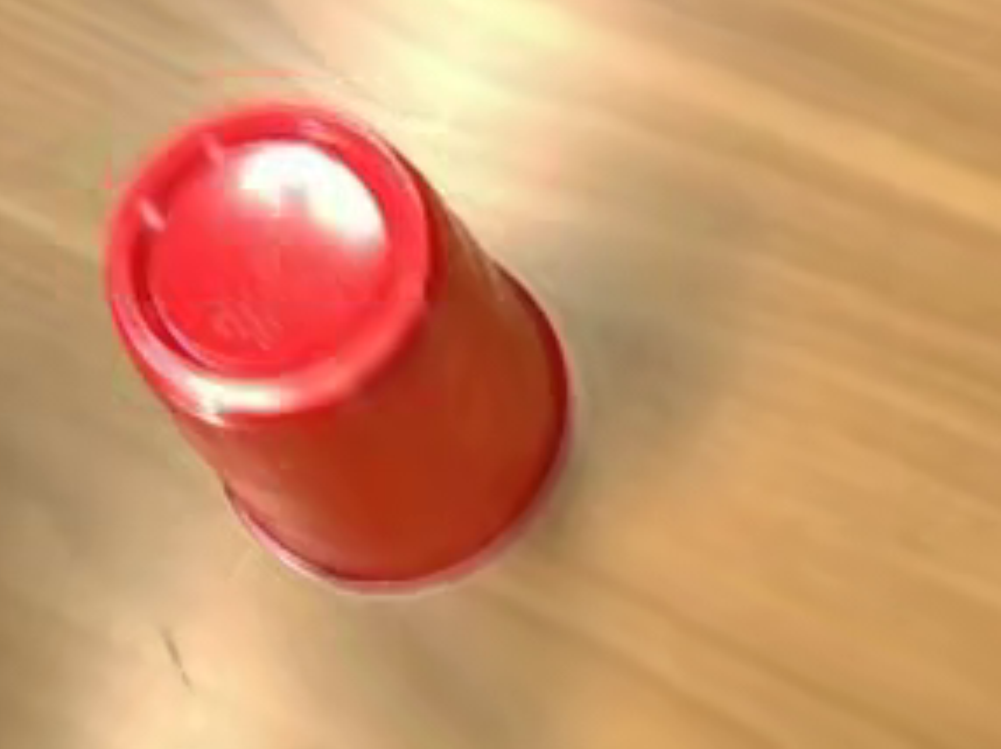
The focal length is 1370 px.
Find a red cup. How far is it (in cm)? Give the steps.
Position in the image: (365, 379)
Opposite edges: (206, 458), (460, 227)
Apparent size = √((460 - 206)² + (458 - 227)²) = 343 px
Actual size ≈ 6.7 cm
Depth = focal length · actual size / apparent size = 1370 · 6.7 / 343 = 26.8 cm
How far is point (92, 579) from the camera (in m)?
0.352
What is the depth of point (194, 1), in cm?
38.4
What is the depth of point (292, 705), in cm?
34.4
